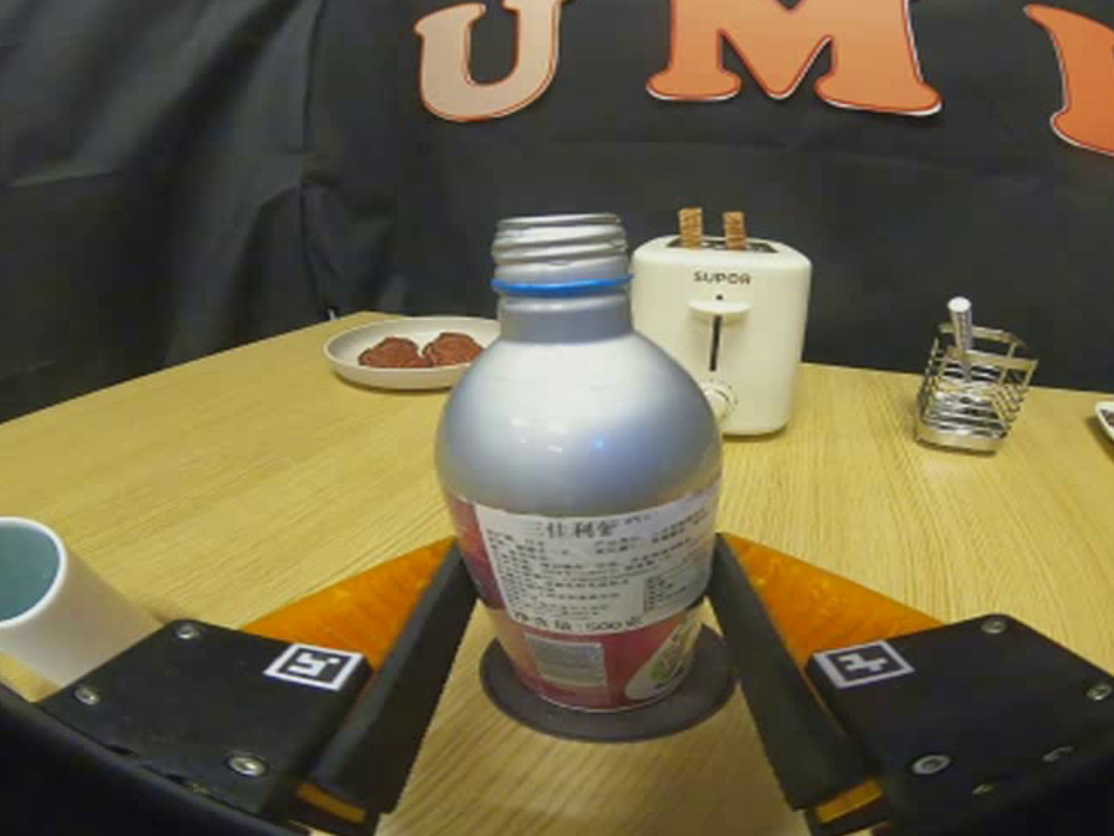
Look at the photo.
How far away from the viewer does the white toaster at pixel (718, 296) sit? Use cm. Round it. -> The camera is 37 cm from the white toaster at pixel (718, 296).
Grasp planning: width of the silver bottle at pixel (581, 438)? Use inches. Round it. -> Close to 2 in.
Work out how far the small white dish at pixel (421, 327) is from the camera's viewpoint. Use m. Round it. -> Roughly 0.72 m from the viewpoint.
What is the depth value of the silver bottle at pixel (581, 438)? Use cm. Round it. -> About 10 cm.
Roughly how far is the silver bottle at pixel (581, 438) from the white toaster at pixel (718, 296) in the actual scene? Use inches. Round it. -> The distance is about 12 in.
